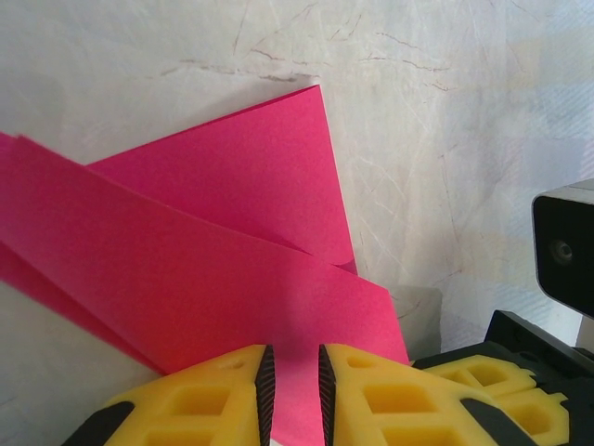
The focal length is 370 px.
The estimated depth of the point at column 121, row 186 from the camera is 2.5 in.
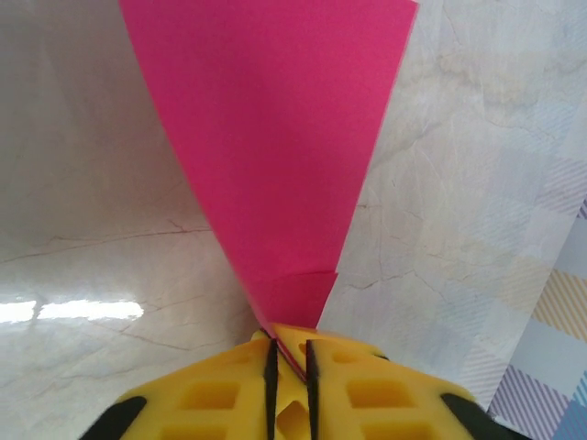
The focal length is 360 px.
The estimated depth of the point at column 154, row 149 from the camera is 4.3 in.
